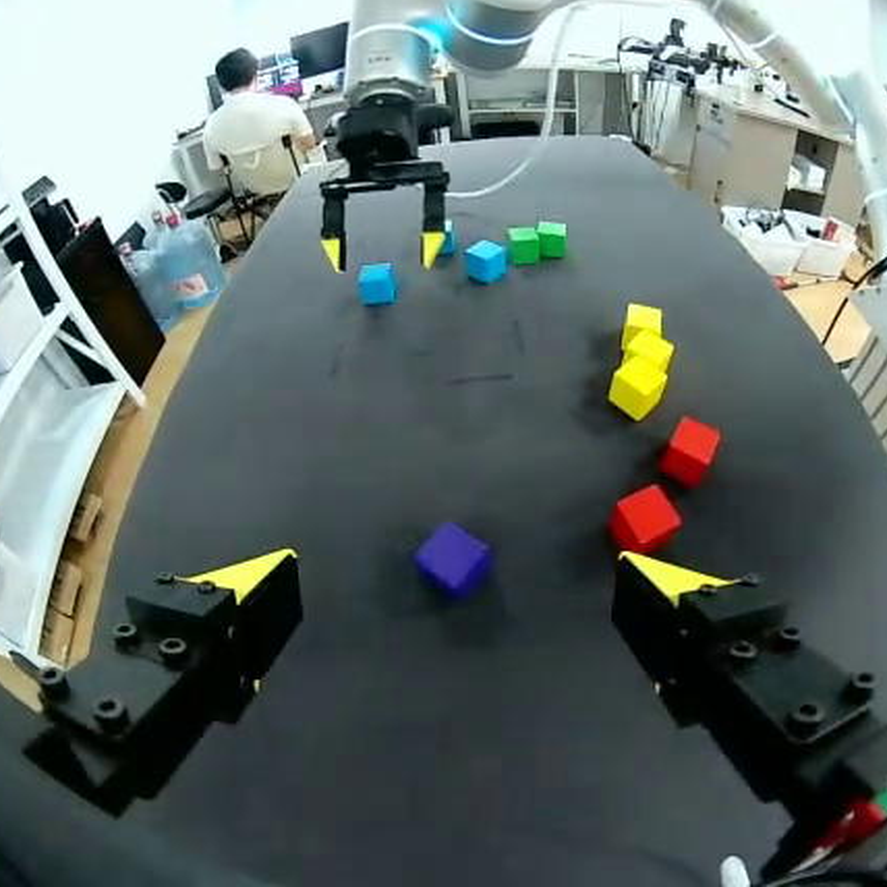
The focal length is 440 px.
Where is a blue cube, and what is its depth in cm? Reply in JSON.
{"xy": [488, 260], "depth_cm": 41.8}
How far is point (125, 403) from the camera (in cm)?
150.9
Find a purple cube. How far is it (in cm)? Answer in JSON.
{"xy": [450, 556], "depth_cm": 22.8}
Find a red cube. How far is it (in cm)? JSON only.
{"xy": [645, 519], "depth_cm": 22.7}
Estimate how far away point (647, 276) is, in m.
0.428
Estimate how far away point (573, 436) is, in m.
0.307
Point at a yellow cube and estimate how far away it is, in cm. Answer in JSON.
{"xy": [639, 384], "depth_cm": 29.2}
